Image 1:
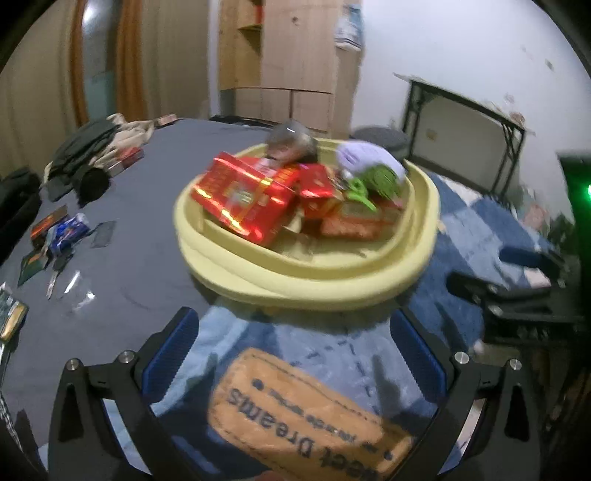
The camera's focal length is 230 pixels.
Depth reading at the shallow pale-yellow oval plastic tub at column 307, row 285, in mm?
137
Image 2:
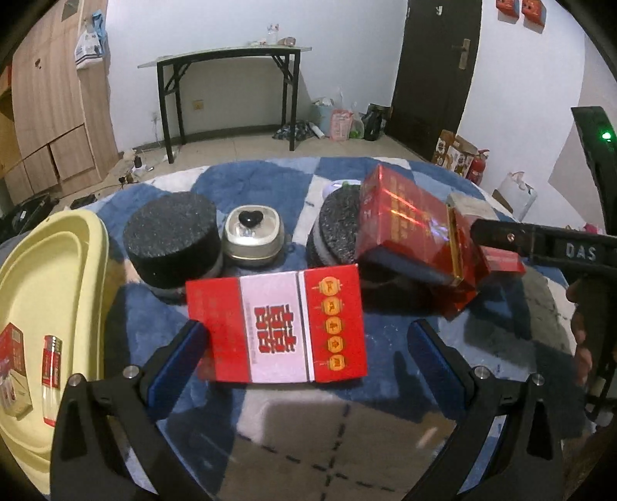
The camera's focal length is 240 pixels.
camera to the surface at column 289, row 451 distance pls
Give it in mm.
108
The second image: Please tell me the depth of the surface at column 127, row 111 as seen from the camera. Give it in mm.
1297
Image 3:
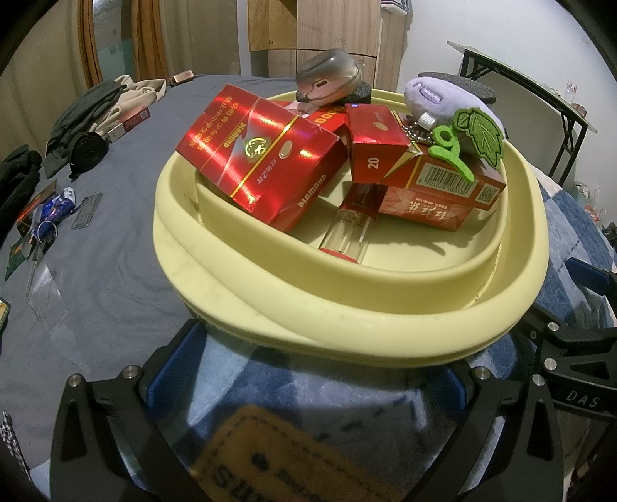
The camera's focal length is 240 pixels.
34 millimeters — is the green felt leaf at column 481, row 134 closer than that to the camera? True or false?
False
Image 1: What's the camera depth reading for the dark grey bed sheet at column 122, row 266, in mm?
189
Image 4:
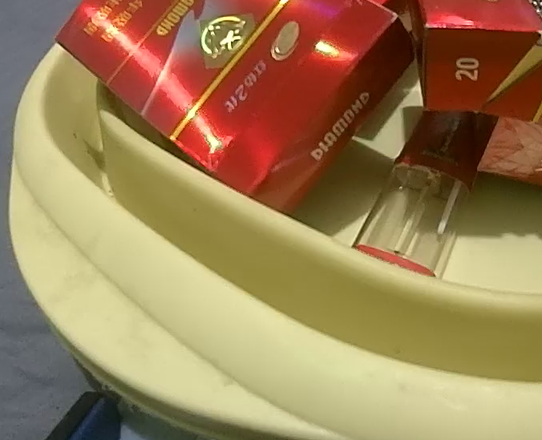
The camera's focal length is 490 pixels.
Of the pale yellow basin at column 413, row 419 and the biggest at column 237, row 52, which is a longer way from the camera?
biggest
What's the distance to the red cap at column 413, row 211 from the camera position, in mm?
120
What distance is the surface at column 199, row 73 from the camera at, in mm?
109
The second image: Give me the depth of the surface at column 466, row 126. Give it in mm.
1429
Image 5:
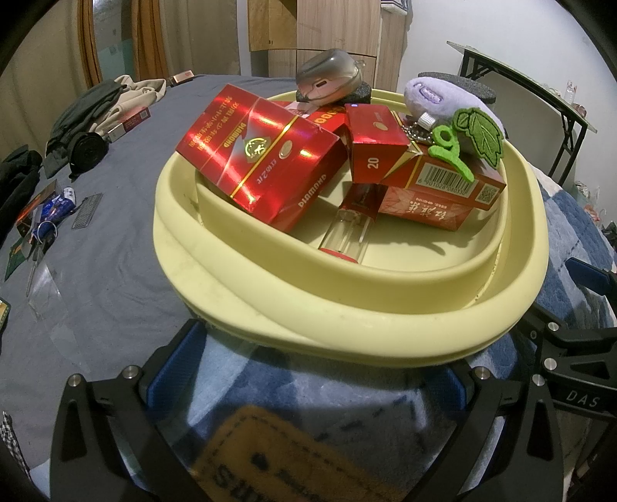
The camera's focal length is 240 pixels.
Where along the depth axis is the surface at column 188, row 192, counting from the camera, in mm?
133
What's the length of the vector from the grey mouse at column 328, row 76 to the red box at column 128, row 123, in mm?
368
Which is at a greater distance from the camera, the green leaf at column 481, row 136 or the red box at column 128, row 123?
red box
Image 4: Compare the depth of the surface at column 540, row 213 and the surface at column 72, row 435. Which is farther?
surface at column 540, row 213
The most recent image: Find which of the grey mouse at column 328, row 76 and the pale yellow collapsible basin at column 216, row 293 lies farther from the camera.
grey mouse
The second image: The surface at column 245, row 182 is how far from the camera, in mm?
274
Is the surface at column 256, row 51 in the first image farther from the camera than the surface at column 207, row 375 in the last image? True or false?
True
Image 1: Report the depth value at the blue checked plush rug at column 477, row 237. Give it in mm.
233
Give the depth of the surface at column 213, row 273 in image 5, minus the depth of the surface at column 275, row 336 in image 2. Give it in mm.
-28
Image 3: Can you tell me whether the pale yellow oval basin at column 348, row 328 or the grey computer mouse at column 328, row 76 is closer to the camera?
pale yellow oval basin
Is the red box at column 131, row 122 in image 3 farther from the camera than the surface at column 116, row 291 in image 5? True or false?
True
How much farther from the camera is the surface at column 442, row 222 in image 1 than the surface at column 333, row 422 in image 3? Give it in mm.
174
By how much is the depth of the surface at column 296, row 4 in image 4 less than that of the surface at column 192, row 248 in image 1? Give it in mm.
66
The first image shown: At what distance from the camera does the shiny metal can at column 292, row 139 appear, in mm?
215
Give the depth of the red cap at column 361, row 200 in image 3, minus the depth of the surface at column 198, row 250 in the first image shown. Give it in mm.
-34
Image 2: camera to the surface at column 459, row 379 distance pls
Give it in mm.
61
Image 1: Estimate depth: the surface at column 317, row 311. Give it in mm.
163
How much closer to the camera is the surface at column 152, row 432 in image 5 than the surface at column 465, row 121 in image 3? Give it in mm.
39
